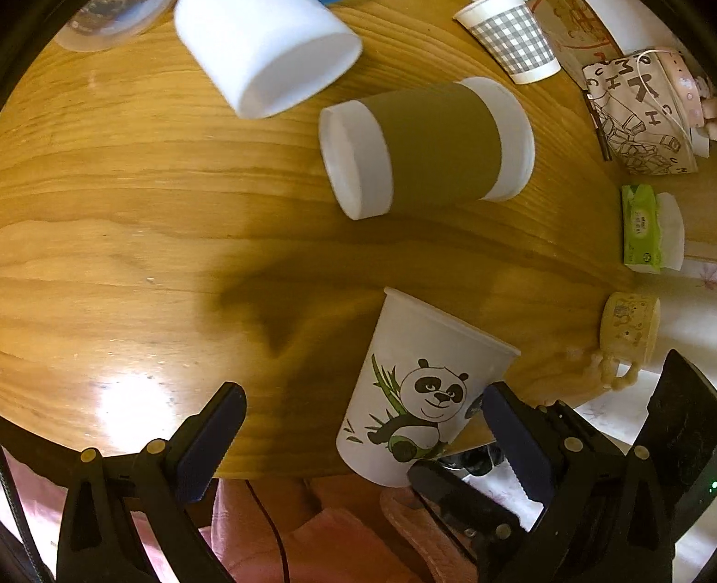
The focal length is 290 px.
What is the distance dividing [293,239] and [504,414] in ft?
0.398

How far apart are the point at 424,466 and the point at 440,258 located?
0.388 ft

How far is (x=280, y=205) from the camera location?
5.23 inches

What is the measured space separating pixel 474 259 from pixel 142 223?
198 millimetres

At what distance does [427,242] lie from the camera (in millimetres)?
164

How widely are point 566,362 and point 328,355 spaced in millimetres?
272

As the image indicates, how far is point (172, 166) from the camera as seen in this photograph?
110 millimetres

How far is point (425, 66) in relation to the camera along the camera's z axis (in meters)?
0.152

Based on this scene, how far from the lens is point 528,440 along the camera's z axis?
6.7 cm

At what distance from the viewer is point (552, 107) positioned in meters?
0.210

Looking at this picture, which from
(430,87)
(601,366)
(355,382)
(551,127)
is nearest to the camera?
(430,87)

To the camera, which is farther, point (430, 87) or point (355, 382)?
point (355, 382)

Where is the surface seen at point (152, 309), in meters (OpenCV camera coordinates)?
(-0.103, 0.008, 0.114)

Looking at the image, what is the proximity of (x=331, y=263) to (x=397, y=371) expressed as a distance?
64mm

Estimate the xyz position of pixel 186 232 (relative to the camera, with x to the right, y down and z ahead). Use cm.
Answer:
(-8.3, -2.9, 11.8)

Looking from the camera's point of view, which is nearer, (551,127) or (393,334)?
(393,334)

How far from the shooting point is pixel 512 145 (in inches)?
3.87

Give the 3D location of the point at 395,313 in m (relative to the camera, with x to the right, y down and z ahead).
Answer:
(0.016, 0.010, 0.123)

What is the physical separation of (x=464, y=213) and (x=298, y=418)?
163 mm

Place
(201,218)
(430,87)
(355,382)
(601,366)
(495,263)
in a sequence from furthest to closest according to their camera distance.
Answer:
(601,366) → (495,263) → (355,382) → (201,218) → (430,87)

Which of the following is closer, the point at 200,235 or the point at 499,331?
the point at 200,235

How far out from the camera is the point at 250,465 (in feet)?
0.457

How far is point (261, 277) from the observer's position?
133 mm
